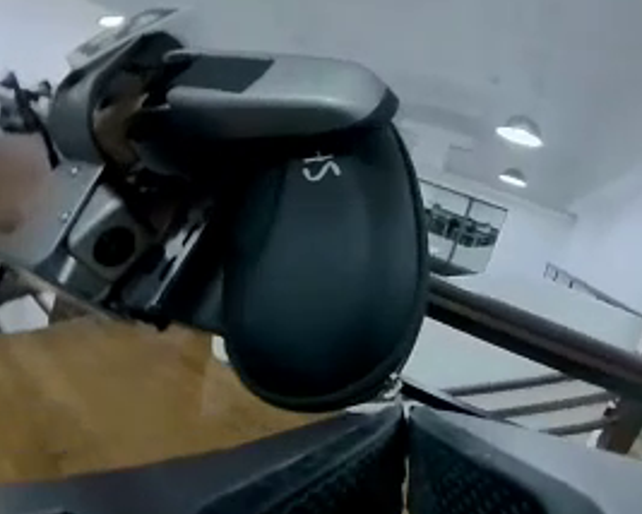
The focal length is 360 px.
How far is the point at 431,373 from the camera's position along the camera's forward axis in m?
2.11

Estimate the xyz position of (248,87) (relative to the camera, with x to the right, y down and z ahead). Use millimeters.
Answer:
(-26, -56, 116)

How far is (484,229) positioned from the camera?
6.72 metres

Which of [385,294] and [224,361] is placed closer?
[385,294]

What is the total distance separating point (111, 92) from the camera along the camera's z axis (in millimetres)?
137

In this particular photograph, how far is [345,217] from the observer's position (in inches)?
4.42

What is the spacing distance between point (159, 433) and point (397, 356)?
51.8cm

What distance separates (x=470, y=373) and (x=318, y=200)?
2.21 m

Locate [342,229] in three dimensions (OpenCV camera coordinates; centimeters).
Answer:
(0.6, -0.8, 11.2)

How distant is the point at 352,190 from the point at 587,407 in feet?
7.77

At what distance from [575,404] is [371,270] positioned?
2.29m

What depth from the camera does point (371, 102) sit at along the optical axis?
106mm

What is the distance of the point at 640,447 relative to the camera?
6.516 ft

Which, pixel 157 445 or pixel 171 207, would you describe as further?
pixel 157 445

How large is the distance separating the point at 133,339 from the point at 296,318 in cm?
71.9

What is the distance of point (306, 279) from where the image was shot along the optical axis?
112 mm

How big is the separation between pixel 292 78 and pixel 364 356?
0.09m

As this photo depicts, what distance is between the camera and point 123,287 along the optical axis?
5.95 inches

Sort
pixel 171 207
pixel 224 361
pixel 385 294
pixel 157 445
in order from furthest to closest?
pixel 224 361 > pixel 157 445 > pixel 171 207 > pixel 385 294

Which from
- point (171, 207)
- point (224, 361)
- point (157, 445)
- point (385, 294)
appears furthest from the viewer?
point (224, 361)

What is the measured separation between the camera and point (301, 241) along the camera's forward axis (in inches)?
4.52

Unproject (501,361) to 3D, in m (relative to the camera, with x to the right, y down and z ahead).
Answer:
(1.027, 0.636, 1.913)
